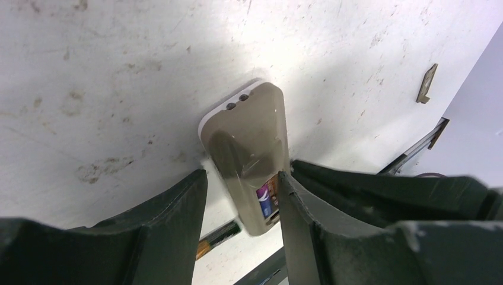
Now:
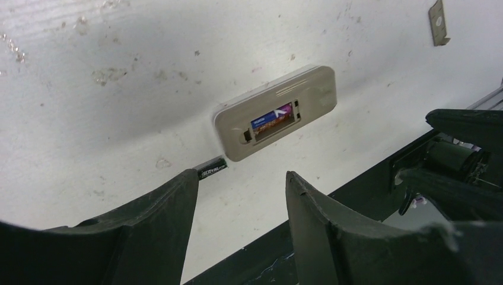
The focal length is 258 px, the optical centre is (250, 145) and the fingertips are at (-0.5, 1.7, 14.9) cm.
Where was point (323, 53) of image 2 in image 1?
[345, 115]
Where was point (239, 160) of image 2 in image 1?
[256, 234]
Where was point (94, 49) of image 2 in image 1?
[89, 135]
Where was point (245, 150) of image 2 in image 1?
[262, 226]
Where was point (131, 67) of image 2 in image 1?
[141, 153]
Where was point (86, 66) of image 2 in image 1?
[71, 160]
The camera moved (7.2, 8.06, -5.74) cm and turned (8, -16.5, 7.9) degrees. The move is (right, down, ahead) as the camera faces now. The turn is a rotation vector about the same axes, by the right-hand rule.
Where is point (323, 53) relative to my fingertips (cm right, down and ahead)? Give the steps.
Match in image 1: (345, 115)
Lens distortion: small
Without the rotation = (345, 115) rotated by (-8, 16.5, -7.9) degrees = (437, 129)
Disparity in x = 437 - 323 = 114 px
Pixels from centre = 437 - 250 = 187 px
Depth = (focal length · move right - pixels from centre · move ahead) / disparity = (258 · 7.2 - 187 · (-5.74)) / 114 = (1857.6 - (-1073.38)) / 114 = 2930.98 / 114 = 25.7 cm
Right of the camera ≈ 7.4 cm
Down from the camera ≈ -9.3 cm
From the fingertips = (right, down, depth) - fingertips = (7.4, -9.3, 25.7) - (-0.5, 1.7, 14.9) = (7.9, -11.0, 10.8) cm
Is that point where the fingertips would close? no
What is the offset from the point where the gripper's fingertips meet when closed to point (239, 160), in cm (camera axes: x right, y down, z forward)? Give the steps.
Match in image 1: (256, 234)
Lens distortion: small
Without the rotation = (256, 234) rotated by (-8, 16.5, -7.9) degrees = (353, 276)
Disparity in y = 276 - 160 = 116 px
Pixels from centre = 276 - 145 = 131 px
Depth = (focal length · move down - pixels from centre · move ahead) / disparity = (258 · 8.06 - 131 · (-5.74)) / 116 = (2079.48 - (-751.94)) / 116 = 2831.42 / 116 = 24.4 cm
Right of the camera = (x - centre x) · depth / focal length = (239 - 250) · 24.4 / 258 = -1.0 cm
Down from the camera = (y - centre y) · depth / focal length = (160 - 145) · 24.4 / 258 = 1.4 cm
From the fingertips = (right, down, depth) - fingertips = (-1.0, 1.4, 24.4) - (-0.5, 1.7, 14.9) = (-0.5, -0.3, 9.5) cm
Is that point where the fingertips would close? no
